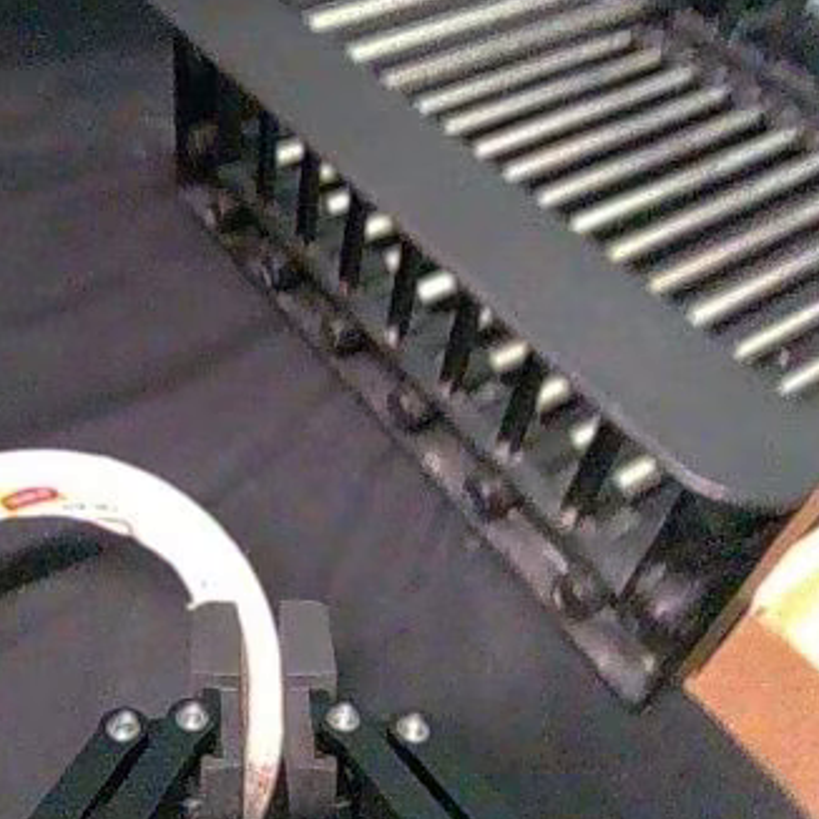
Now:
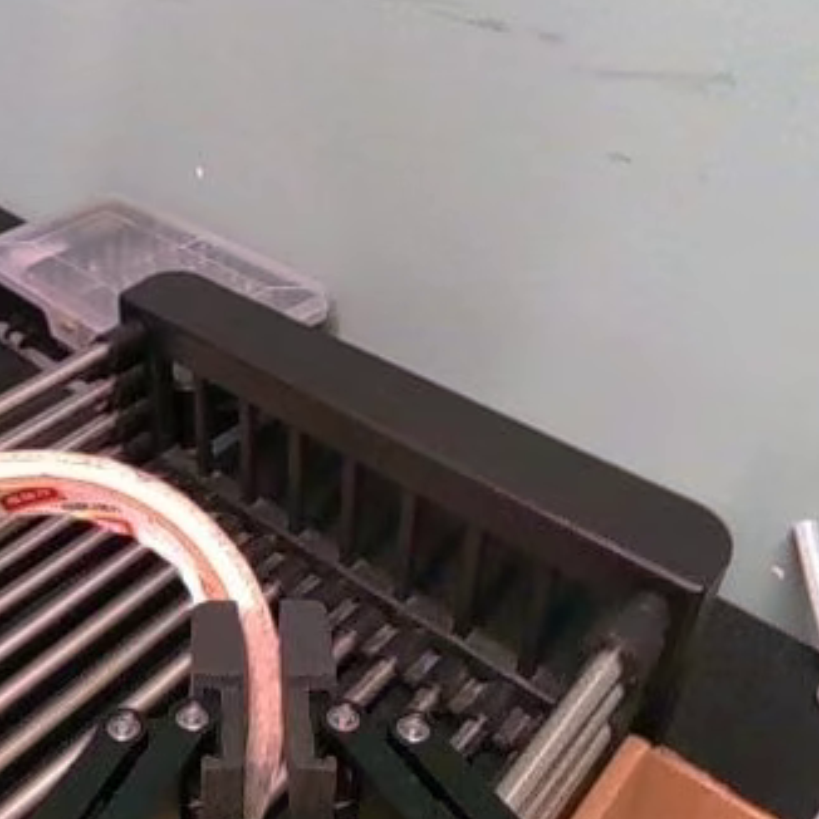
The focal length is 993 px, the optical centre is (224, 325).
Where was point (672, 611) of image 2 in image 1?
out of view
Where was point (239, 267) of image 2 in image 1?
out of view
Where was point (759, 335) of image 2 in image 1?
out of view
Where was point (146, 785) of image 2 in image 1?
on the gripper
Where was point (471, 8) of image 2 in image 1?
out of view
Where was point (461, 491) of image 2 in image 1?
out of view
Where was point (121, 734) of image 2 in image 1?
on the gripper
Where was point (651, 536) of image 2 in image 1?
out of view
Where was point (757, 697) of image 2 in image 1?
out of view
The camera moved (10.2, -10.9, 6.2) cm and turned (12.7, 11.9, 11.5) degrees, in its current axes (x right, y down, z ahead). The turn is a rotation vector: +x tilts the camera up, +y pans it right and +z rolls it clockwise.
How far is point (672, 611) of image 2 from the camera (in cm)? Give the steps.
Match in image 1: out of view, so can't triangulate
Estimated depth ≈ 24.2 cm
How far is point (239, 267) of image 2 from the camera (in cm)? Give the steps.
Match in image 1: out of view, so can't triangulate
Estimated depth ≈ 45.8 cm
